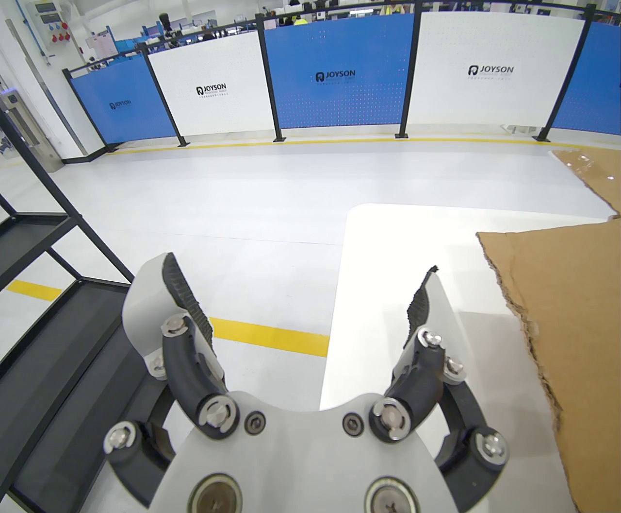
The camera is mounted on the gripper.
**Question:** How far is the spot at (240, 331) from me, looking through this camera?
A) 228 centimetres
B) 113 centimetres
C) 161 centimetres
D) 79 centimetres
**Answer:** B

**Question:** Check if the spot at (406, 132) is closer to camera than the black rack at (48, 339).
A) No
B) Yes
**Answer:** A

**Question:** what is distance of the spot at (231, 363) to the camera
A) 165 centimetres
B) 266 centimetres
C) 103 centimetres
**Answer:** C

